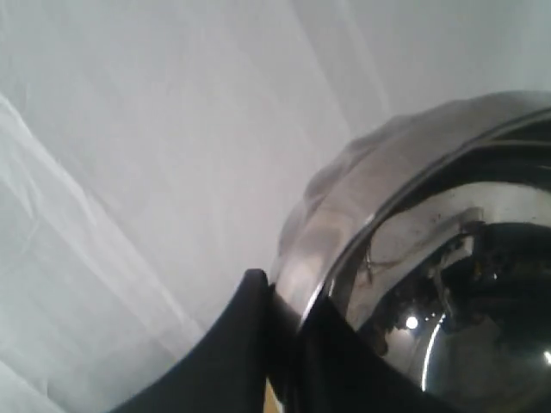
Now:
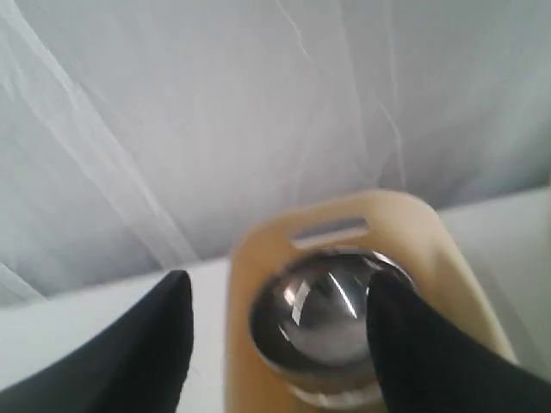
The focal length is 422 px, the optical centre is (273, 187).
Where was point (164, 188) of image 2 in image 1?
[187, 297]
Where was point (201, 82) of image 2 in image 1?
[215, 186]
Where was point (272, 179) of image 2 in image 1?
hidden
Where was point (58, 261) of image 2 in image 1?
[83, 385]
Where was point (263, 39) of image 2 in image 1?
[273, 138]
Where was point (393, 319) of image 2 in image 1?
on the gripper
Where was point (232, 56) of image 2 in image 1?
[243, 158]
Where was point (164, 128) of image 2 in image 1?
[182, 235]
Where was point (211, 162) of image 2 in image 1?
[233, 266]
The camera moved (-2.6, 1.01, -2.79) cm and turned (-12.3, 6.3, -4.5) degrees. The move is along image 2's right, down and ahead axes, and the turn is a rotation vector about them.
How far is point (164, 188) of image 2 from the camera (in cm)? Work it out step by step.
In image 1: (187, 297)
Lens distortion: small
With the camera's turn undone = (187, 297) rotated by (12.3, -6.3, 4.5) degrees = (136, 197)
Parallax in x = 136 - 164 = -28 px
Pixels from centre = 136 - 273 = -137 px
Depth = (focal length * move right - pixels from centre * move ahead) / parallax = (422 * (-2.6) - (-137) * (-2.79)) / (-28) = (-1097.2 - 382.23) / (-28) = -1479.43 / (-28) = 52.8 cm
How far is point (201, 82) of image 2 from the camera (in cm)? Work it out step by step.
In image 1: (215, 186)
Lens distortion: small
With the camera's turn undone = (215, 186) rotated by (12.3, -6.3, 4.5) degrees = (168, 86)
Parallax in x = 168 - 201 = -33 px
Pixels from centre = 168 - 273 = -105 px
Depth = (focal length * move right - pixels from centre * move ahead) / parallax = (422 * (-2.6) - (-105) * (-2.79)) / (-33) = (-1097.2 - 292.95) / (-33) = -1390.15 / (-33) = 42.1 cm
